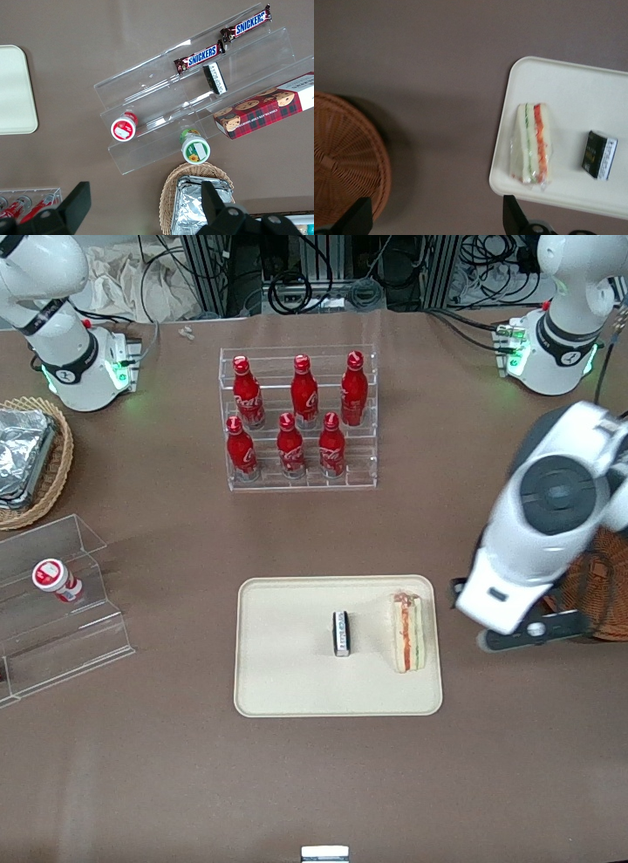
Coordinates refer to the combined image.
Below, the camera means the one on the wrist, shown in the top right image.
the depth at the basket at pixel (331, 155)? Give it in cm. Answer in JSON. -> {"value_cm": 44.6}
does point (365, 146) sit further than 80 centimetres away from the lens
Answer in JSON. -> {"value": false}
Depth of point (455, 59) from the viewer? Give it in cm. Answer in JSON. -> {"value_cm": 41.5}
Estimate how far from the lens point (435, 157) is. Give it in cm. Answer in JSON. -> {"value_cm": 44.9}
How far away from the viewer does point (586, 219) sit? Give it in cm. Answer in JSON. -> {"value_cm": 44.3}
